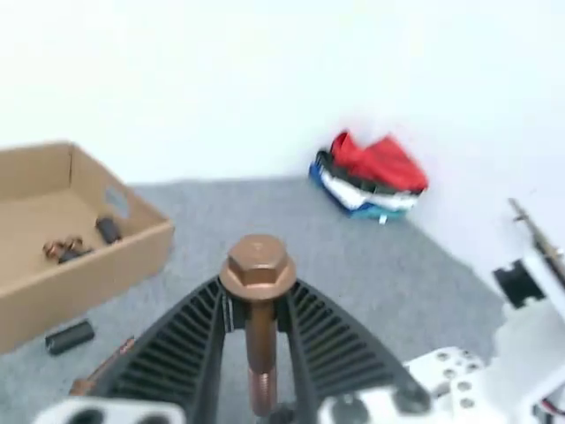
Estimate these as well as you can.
**Could you estimate how far the spot at (34, 112) is from the camera? In centimeters, please. A rough figure will do.**
Roughly 45 cm

**Could you estimate how far the copper bolt located at (258, 329) is from the camera? In centimeters, please. A rough figure will do.**
Roughly 12 cm

**Could you estimate how far the spot at (151, 395) is from the camera? In centimeters, please. A rough figure will do.**
Roughly 8 cm

**Could you estimate how far the spot at (558, 93) is from the camera? In centimeters, please. A rough figure will do.**
Roughly 55 cm

**Could you estimate how far the spot at (367, 109) is from the camera? In centimeters, please. A rough figure will do.**
Roughly 78 cm

**Could you estimate how far the spot at (120, 329) is from the camera? In centimeters, please. A rough figure will do.**
Roughly 38 cm

